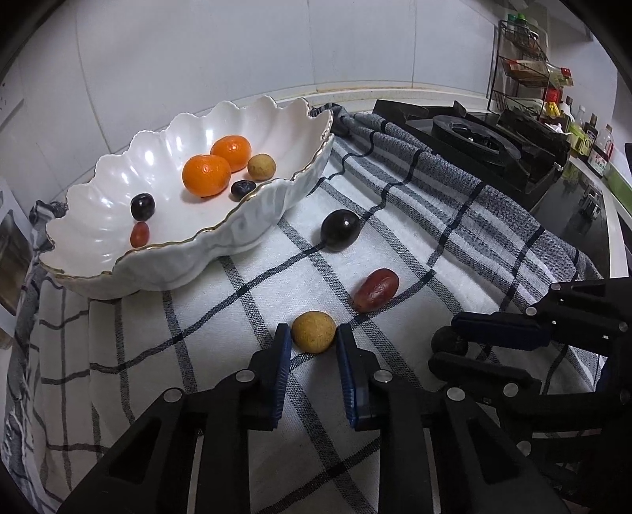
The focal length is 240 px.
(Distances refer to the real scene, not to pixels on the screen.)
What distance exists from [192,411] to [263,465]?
0.191ft

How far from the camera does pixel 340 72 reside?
1.069 ft

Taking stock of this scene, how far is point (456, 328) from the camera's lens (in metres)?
0.118

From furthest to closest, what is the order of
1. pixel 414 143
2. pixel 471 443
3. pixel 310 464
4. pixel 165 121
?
pixel 165 121 → pixel 414 143 → pixel 310 464 → pixel 471 443

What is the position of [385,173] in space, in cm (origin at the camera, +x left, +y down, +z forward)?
(-7.1, -9.3, 21.8)

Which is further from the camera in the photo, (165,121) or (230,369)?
(165,121)

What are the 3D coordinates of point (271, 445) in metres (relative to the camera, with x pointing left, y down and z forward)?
(0.021, 0.087, 0.095)

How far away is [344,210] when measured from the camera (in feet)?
0.531

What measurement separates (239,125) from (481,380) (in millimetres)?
337

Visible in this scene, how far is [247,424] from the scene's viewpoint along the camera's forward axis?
6.5cm

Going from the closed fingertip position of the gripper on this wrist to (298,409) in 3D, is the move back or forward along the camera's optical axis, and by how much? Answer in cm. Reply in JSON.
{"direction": "back", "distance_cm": 2.3}

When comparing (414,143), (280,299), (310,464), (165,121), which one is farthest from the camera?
(165,121)

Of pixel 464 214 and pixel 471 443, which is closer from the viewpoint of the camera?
pixel 471 443

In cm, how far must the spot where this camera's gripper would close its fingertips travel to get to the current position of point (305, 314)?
1.4

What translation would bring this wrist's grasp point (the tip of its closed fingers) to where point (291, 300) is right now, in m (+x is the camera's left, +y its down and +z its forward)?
(0.013, -0.015, 0.017)

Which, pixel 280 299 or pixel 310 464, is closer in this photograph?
pixel 310 464

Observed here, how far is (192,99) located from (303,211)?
0.258 meters

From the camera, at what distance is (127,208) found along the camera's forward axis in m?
0.205

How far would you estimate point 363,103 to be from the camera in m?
0.378

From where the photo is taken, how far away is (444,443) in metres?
0.051

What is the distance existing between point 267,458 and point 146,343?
107 millimetres

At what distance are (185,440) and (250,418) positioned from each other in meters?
0.023

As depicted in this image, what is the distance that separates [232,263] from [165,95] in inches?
11.14

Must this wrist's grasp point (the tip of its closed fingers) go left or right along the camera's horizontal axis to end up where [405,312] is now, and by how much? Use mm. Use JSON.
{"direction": "right", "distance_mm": 56}

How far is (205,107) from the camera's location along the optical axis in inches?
10.73

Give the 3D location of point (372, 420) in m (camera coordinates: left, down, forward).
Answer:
(-0.019, 0.048, 0.065)

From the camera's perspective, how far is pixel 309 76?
0.310 meters
